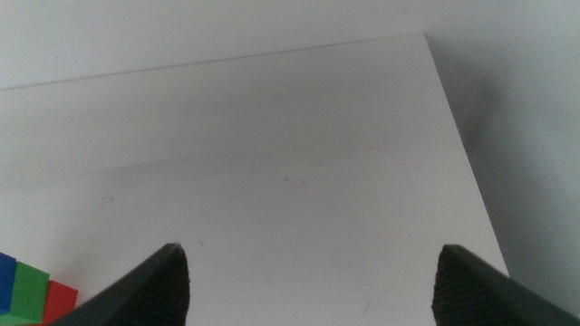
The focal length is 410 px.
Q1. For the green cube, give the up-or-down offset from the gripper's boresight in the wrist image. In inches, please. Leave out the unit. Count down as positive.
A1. 6.6

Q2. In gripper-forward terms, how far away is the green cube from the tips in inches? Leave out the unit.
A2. 9.0

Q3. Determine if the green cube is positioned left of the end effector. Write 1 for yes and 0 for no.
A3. 1

